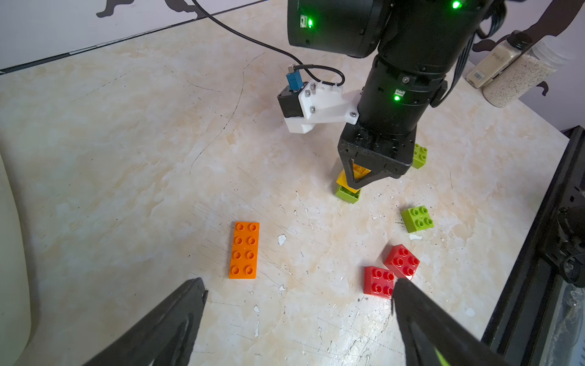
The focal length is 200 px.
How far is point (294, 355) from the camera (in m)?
0.230
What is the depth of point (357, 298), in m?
0.264
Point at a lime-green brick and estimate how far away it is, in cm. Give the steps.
Pixel: (417, 219)
Endpoints: (404, 222), (429, 215)
Size in the image = √((429 − 404)² + (222 − 215)²) = 26 px
Physical size ≈ 3.7 cm
Depth = focal length × physical size / size in the image = 200 × 3.7 / 26 = 28.5 cm
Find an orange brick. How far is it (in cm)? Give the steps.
Pixel: (246, 231)
Endpoints: (232, 249), (257, 251)
Size in the image = √((257 − 232)² + (251 − 249)²) = 25 px
Physical size ≈ 3.1 cm
Depth = focal length × physical size / size in the image = 200 × 3.1 / 25 = 24.8 cm
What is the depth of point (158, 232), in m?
0.257
